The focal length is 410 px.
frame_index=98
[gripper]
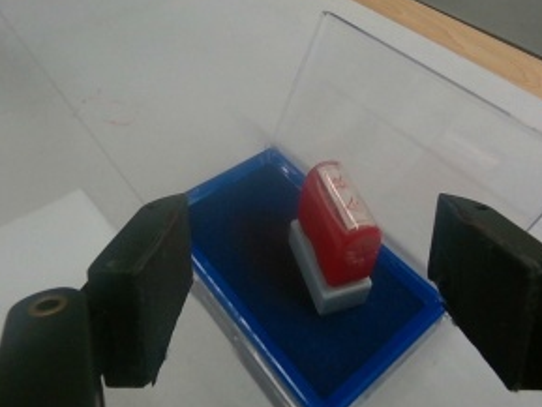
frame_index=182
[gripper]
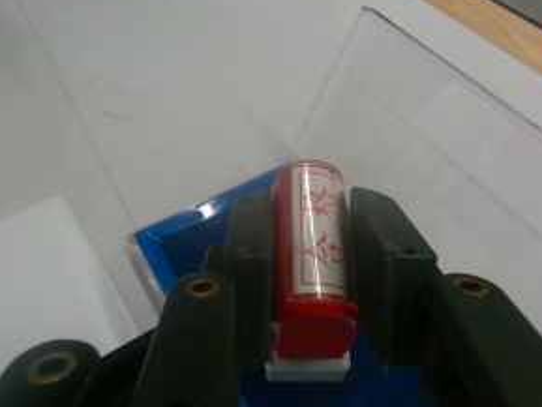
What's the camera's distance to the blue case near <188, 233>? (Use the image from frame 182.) The depth is 18.4cm.
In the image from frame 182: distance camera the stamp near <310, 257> Somewhere near 8.6cm.
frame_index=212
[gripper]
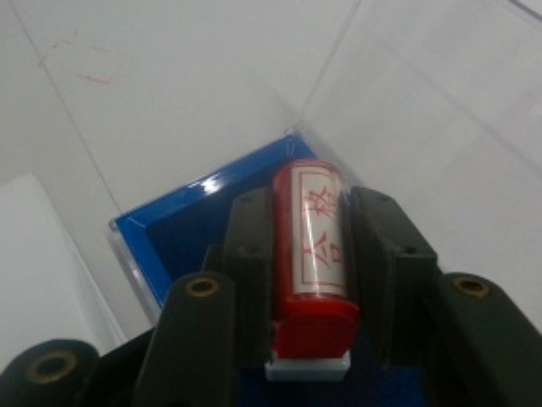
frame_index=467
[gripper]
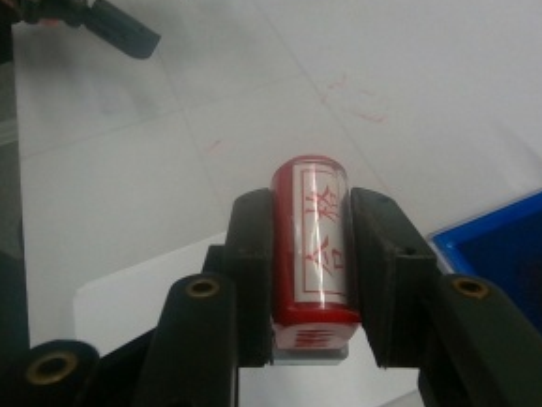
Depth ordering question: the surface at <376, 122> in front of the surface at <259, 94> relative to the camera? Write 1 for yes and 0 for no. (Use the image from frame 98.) 1
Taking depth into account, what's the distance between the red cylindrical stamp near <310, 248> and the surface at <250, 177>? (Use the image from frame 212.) Straight line: 8.2cm.
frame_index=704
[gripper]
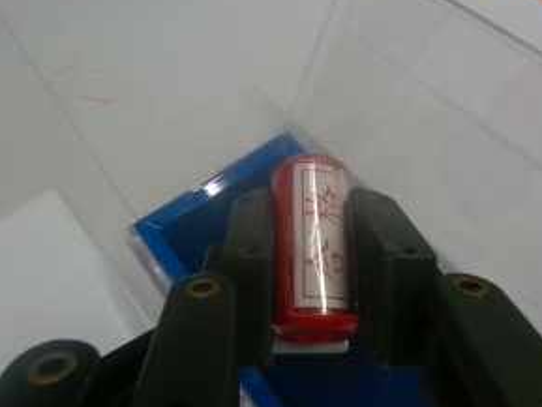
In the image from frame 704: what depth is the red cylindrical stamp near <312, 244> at Depth: 9.0cm.
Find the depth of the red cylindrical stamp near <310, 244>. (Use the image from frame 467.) 8.8cm.
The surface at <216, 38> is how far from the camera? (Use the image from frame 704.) 25.9cm or so.
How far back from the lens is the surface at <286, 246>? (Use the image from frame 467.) It's about 9.0cm away.
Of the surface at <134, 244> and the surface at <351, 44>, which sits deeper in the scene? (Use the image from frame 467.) The surface at <351, 44> is more distant.
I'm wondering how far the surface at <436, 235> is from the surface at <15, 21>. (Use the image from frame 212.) 25.9cm
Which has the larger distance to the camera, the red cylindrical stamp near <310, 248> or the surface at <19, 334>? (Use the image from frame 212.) Probably the surface at <19, 334>.
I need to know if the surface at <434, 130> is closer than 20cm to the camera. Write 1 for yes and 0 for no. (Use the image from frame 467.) 0
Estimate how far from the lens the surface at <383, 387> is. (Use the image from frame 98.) 17.8cm.
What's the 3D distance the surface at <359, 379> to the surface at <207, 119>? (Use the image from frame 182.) Just about 17.0cm.
